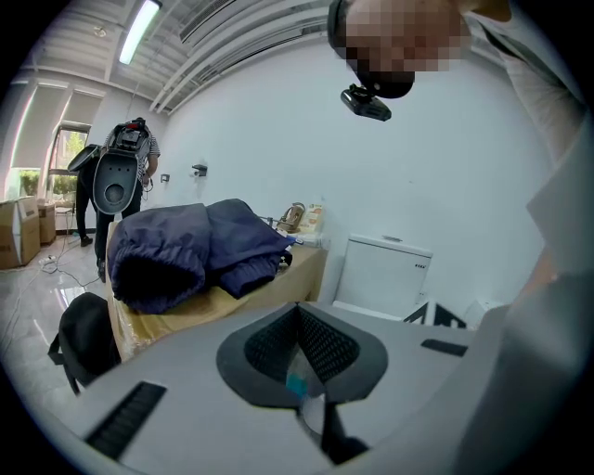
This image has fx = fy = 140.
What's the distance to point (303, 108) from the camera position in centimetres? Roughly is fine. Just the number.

78

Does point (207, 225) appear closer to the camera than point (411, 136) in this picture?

Yes

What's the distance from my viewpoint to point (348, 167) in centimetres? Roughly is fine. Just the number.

72

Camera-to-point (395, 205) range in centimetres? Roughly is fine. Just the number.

64

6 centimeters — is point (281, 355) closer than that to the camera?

No

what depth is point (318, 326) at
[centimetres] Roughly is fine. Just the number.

8

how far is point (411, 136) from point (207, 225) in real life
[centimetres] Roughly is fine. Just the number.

101

